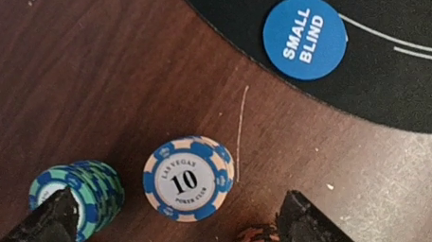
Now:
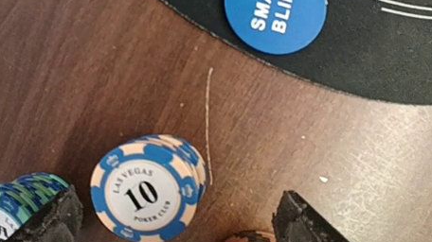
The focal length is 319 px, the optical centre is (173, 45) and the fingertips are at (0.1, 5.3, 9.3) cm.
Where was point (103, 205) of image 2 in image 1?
[152, 187]
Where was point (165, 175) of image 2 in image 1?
[205, 167]
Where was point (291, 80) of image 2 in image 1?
[311, 102]
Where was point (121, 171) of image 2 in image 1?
[171, 161]
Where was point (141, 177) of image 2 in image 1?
[186, 167]
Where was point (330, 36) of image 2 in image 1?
[347, 68]
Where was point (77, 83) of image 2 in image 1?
[133, 88]
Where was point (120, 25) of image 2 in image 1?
[175, 43]
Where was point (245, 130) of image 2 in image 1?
[270, 140]
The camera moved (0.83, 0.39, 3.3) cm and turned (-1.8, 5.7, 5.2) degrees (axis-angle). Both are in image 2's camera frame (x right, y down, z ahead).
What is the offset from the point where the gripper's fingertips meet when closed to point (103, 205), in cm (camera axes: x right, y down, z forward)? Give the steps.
Same point in image 1: (152, 187)
Lens distortion: too large to triangulate
Depth ≈ 10.7 cm
Right of the camera ≈ -2.6 cm
Down from the camera ≈ 6.0 cm
Offset = (right, down, depth) - fingertips = (-2.6, 6.0, 10.7) - (0.1, 5.3, 9.3) = (-2.7, 0.7, 1.4) cm
Between the fingers? maybe
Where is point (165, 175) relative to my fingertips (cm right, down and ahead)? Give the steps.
Same point in image 1: (205, 167)
Lens distortion: small
Corrected for the turn = (205, 167) rotated by (1.8, -5.7, -5.2) degrees = (183, 153)
Parallax in y = 153 - 175 = -22 px
Pixels from centre = 153 - 45 = 108 px
Depth = (focal length × move down - pixels from centre × move ahead) / parallax = (319 × 0.39 - 108 × 3.3) / (-22) = (124.41 - 356.4) / (-22) = -231.99 / (-22) = 10.5 cm
Right of the camera ≈ -0.3 cm
Down from the camera ≈ 4.5 cm
Offset = (right, down, depth) - fingertips = (-0.3, 4.5, 10.5) - (0.1, 5.3, 9.3) = (-0.4, -0.8, 1.2) cm
Between the fingers? maybe
